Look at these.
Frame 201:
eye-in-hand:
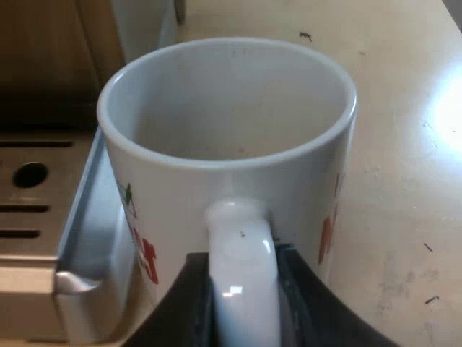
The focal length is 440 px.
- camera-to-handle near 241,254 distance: 10.1 centimeters
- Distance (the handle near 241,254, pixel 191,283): 1.6 centimeters
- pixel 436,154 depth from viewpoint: 34.0 centimeters
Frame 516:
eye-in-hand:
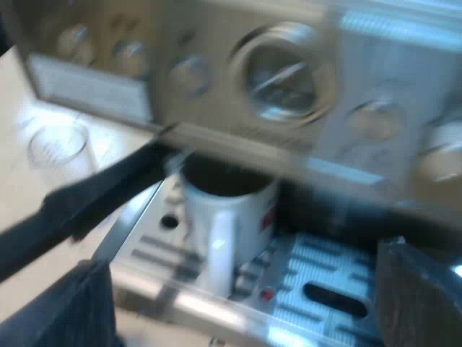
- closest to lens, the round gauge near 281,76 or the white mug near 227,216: the round gauge
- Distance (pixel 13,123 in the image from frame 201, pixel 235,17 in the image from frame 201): 27.8 centimeters
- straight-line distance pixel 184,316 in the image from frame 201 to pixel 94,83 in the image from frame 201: 22.1 centimeters
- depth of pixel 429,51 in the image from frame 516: 15.5 centimeters
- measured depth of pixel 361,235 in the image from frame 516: 40.3 centimeters
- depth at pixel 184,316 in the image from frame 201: 7.8 centimeters
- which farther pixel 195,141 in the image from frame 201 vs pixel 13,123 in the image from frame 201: pixel 13,123 in the image from frame 201
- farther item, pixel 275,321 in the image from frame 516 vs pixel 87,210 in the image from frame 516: pixel 275,321 in the image from frame 516
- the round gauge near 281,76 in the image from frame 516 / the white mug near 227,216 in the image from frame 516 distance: 15.1 centimeters
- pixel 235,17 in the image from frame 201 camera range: 47.3 centimeters
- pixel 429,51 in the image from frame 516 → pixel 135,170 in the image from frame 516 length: 17.7 centimeters
